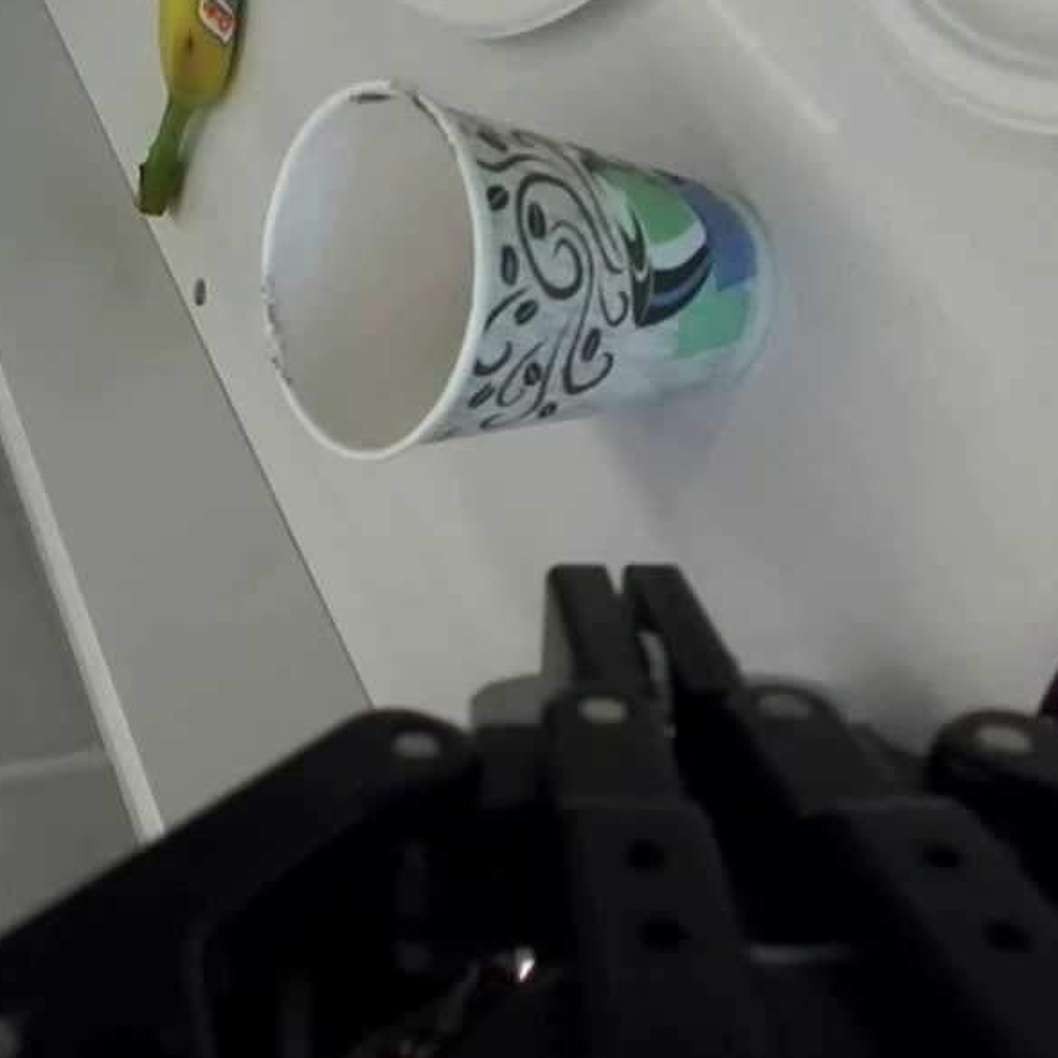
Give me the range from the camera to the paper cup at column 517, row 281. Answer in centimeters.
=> I'd say 28.2 centimeters.
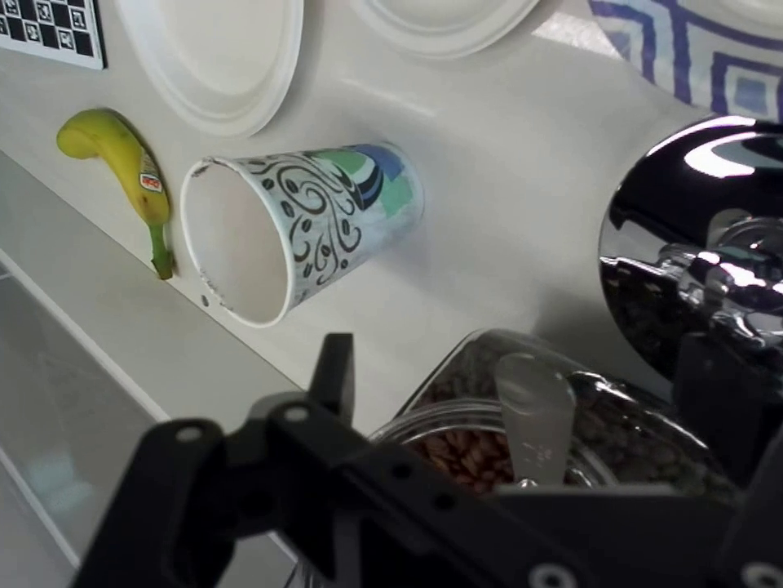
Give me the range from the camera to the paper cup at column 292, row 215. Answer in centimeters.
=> I'd say 27.1 centimeters.
